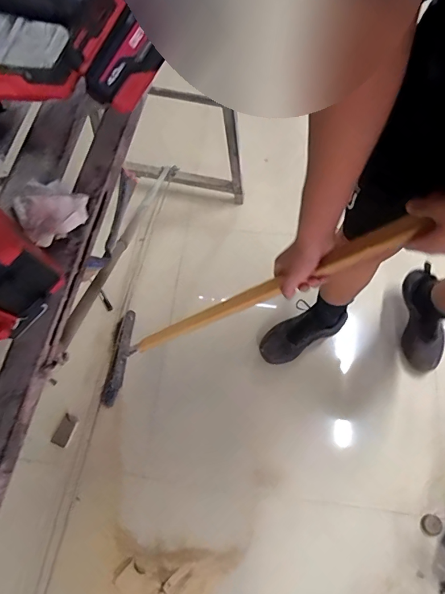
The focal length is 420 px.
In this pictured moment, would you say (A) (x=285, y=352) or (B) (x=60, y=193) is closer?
(B) (x=60, y=193)

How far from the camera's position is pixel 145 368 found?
1212 mm

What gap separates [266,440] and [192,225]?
753 mm

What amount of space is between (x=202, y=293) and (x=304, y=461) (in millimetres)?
597

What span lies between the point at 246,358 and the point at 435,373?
1.788 ft

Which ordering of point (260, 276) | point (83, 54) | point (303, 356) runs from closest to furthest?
point (83, 54)
point (303, 356)
point (260, 276)

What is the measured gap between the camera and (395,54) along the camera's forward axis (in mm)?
431

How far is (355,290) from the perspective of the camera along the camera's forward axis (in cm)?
104.3

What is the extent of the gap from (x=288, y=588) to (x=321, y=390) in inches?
19.97

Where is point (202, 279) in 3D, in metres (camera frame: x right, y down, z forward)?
(-0.068, -0.056, 1.408)

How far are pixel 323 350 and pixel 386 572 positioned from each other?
0.583 metres

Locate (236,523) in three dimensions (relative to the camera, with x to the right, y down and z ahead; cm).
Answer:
(3.7, 59.9, 109.6)

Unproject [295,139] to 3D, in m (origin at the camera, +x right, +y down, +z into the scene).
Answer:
(0.263, -0.569, 1.532)

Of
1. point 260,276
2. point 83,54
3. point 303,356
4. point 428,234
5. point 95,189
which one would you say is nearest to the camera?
point 83,54

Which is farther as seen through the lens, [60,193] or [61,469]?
[61,469]

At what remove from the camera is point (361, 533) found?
1092 mm

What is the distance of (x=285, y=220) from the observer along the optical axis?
146.3 cm

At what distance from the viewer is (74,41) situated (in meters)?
0.373

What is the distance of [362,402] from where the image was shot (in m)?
1.212

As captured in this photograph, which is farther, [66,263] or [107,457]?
[107,457]

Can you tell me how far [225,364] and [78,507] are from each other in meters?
0.548

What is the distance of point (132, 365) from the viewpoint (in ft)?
3.935

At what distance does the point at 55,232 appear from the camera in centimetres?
38.9
